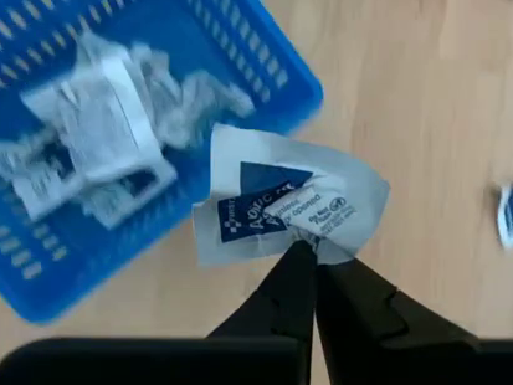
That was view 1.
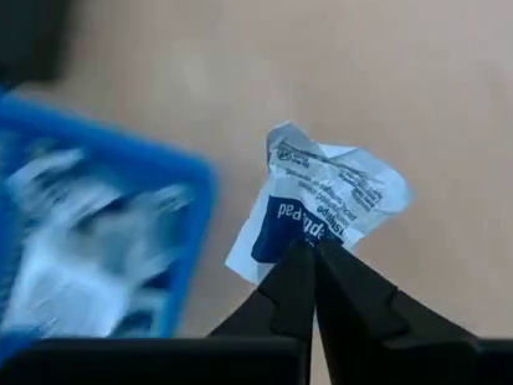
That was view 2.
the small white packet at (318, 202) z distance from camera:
4.3 inches
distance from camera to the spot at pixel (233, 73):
8.1 inches
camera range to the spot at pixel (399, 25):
7.6 inches
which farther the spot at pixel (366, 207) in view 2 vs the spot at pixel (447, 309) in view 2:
the spot at pixel (447, 309) in view 2
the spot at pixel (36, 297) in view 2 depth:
7.2 inches
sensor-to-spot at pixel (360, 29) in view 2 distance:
7.7 inches
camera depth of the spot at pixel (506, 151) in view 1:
9.9 inches
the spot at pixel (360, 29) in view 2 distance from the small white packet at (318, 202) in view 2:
5.0 inches
